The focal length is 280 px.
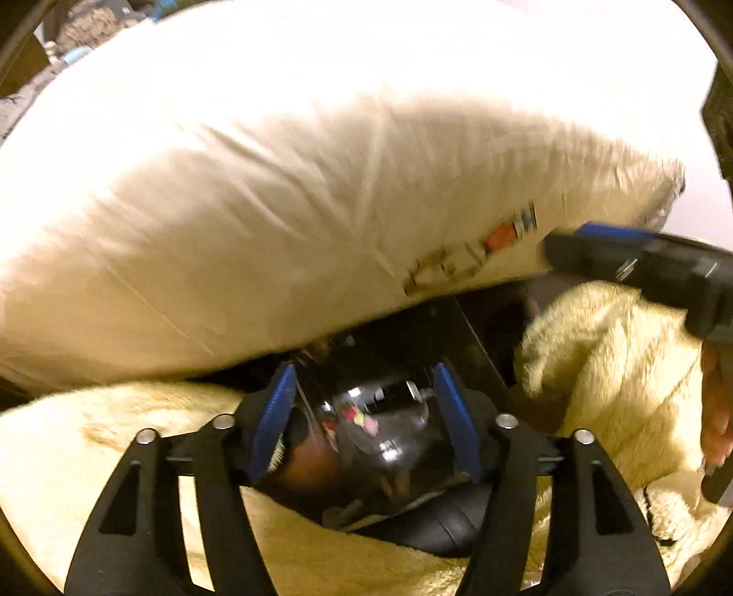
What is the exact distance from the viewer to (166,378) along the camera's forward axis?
0.690 feet

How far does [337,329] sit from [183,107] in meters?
0.20

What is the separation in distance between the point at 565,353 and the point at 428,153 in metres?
0.34

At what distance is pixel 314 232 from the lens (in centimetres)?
12.7

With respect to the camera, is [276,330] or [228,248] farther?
[276,330]

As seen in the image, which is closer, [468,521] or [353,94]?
[353,94]

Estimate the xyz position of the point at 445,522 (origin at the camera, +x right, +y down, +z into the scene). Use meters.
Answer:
(0.076, 0.218, 0.199)

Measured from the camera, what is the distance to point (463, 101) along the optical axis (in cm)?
9.8

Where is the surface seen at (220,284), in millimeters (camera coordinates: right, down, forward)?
(-74, -6, 129)

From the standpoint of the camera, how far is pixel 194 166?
0.270ft

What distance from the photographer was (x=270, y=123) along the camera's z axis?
0.277ft

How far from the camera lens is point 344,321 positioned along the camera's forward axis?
23.2cm

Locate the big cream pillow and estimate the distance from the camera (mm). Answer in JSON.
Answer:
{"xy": [284, 219], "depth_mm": 113}

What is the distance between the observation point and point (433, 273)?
0.719 ft

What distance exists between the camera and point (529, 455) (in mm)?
58

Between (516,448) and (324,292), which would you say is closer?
(516,448)

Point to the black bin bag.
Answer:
(404, 458)

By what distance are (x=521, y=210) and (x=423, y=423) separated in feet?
1.19

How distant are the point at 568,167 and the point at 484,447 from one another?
183 mm

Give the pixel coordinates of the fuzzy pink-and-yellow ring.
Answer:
(359,420)
